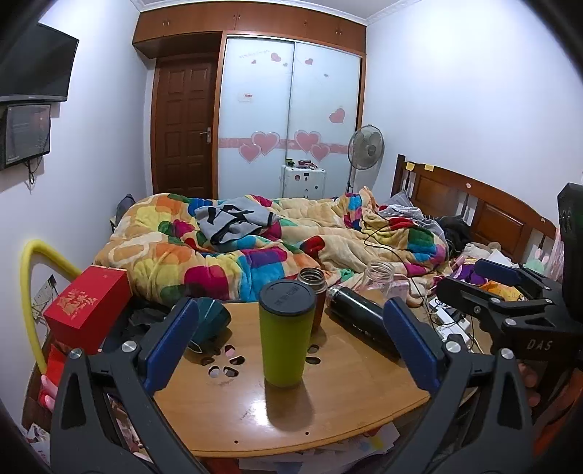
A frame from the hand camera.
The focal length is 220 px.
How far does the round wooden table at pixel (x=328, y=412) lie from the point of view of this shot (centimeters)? about 25.7 centimeters
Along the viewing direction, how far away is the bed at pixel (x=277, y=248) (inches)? about 31.6 inches
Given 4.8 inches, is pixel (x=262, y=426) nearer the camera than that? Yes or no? no
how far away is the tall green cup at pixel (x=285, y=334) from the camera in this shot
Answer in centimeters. about 23.2 centimeters
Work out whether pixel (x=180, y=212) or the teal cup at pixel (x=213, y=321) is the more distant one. pixel (x=180, y=212)
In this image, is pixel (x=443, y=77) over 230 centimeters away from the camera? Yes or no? no
